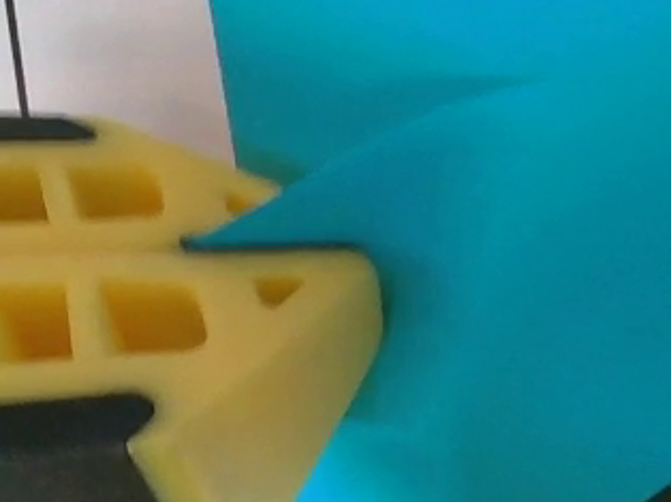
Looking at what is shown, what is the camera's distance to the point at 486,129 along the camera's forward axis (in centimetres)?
9.0

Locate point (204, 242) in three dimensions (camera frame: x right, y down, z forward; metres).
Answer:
(-0.014, -0.001, 0.090)

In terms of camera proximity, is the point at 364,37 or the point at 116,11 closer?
the point at 364,37

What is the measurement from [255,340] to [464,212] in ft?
0.088

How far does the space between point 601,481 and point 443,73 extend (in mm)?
45

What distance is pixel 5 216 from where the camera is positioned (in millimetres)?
94

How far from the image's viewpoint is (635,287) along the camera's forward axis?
8.2cm

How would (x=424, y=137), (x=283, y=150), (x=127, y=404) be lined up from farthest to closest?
(x=283, y=150)
(x=424, y=137)
(x=127, y=404)

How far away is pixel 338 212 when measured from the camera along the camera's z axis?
0.095m

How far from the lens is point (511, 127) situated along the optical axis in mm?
88

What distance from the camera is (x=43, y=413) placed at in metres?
0.069

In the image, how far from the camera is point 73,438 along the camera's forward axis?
6.7cm

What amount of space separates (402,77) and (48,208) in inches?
1.63

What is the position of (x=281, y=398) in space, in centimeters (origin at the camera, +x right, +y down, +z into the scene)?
(-0.6, 1.5, 8.5)

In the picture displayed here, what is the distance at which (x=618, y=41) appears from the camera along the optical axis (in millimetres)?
80

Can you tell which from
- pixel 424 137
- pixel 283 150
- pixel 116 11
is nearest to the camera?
pixel 424 137

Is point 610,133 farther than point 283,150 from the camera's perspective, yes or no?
No

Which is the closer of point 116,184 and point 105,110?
point 116,184

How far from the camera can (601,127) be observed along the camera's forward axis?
82 mm

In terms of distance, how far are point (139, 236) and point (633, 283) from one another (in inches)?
1.93

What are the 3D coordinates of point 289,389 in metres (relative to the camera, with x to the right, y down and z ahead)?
(-0.005, 0.014, 0.086)
